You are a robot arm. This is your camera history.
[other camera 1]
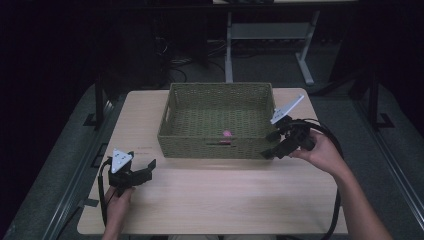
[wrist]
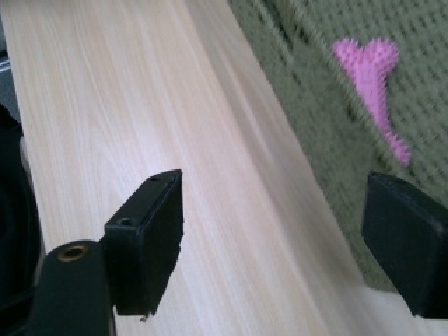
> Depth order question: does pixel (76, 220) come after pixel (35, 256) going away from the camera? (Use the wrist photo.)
No
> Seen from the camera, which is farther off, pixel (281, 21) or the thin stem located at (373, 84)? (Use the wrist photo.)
thin stem located at (373, 84)
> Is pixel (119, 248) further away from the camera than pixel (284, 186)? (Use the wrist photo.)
No
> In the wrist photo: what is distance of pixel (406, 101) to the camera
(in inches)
9.8
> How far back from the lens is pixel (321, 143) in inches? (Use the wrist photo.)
7.9
